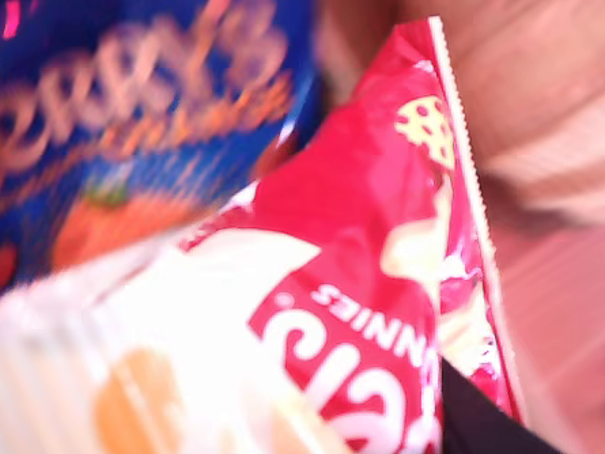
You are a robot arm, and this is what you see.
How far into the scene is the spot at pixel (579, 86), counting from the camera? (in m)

approx. 0.17 metres

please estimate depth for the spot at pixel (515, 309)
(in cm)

approx. 25 centimetres

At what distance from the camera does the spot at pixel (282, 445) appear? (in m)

approx. 0.08 metres

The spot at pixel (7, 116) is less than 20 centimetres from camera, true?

yes

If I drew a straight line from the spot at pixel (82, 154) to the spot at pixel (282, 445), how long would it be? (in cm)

approx. 10 centimetres

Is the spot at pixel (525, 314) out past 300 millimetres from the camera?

no

